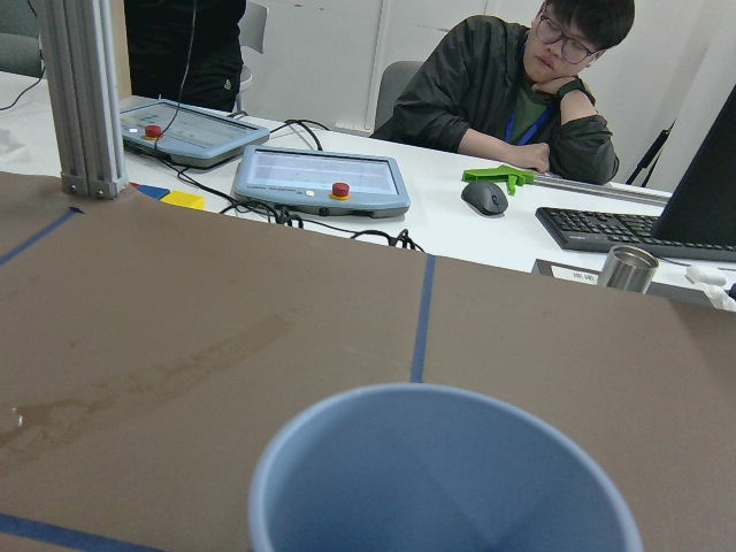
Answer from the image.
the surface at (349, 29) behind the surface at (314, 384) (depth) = 72.4in
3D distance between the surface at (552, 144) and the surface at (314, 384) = 39.6in
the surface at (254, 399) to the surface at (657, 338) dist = 16.0in
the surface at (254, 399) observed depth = 15.7in
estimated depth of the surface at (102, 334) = 17.1in
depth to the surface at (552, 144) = 48.2in
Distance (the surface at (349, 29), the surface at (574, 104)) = 53.4in
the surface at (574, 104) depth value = 47.6in
